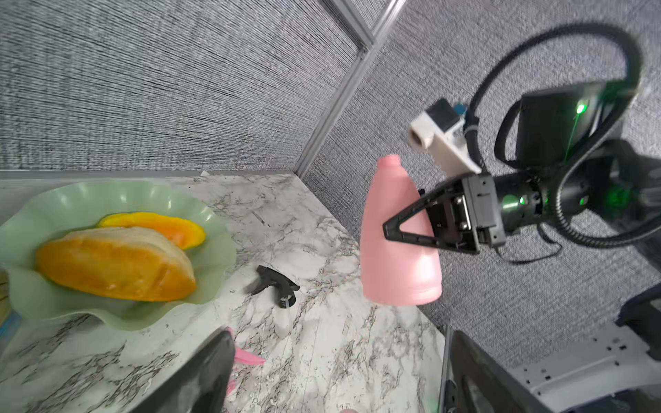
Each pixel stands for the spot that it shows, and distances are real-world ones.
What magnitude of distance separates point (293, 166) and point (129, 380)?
0.709 meters

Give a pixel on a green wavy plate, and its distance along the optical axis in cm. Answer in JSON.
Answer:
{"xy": [214, 228], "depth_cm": 39.0}

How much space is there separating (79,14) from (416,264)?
49.3cm

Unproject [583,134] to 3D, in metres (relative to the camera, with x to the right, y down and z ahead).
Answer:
(0.201, -0.057, 0.185)

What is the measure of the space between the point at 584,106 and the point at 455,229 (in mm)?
130

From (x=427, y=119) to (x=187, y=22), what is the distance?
16.51 inches

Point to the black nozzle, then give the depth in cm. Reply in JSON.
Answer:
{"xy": [275, 281], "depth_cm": 42.6}

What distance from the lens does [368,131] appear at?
74.7 cm

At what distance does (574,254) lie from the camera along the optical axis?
1.844ft

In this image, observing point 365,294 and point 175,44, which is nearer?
point 365,294

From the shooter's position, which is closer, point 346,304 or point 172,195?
point 172,195

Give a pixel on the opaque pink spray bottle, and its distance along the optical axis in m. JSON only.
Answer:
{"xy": [397, 250], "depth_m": 0.215}

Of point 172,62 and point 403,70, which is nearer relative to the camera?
point 172,62

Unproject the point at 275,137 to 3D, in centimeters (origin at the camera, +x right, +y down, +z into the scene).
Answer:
(-18.4, -20.8, 71.2)

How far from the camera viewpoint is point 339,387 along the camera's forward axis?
0.374 m

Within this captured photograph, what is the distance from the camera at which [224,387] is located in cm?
8.5

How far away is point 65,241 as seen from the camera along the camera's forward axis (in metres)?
0.222

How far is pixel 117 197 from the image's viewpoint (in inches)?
13.12

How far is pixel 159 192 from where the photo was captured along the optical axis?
36.0 cm

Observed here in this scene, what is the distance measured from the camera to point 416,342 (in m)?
0.566
